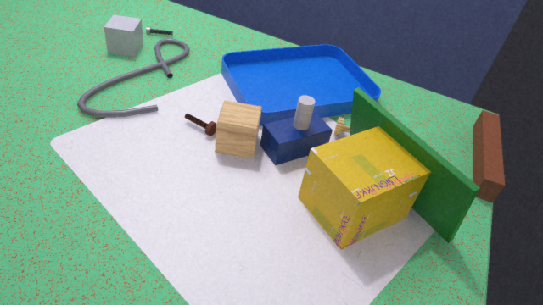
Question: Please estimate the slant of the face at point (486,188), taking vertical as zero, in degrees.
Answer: 0 degrees

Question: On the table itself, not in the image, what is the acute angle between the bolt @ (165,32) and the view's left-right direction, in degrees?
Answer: 2 degrees

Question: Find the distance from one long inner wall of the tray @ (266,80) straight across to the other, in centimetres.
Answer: 12.0 centimetres

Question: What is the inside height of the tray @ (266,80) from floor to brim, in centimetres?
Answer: 1.6 centimetres

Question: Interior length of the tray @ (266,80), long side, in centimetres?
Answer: 16.1 centimetres

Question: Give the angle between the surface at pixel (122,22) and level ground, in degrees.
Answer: 0 degrees

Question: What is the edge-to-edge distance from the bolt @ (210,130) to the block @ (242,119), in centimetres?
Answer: 0.4 centimetres

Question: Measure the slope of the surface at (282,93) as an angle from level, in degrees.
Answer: 0 degrees

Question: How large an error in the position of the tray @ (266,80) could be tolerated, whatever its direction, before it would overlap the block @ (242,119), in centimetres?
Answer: 1.6 centimetres

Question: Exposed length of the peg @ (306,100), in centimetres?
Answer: 3.0 centimetres

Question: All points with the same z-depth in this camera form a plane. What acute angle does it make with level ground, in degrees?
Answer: 48 degrees

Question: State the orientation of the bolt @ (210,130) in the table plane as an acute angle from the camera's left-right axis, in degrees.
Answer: 32 degrees

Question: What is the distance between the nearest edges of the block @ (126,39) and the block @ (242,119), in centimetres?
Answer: 16.5 centimetres

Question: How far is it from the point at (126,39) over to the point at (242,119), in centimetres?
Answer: 20.5 centimetres

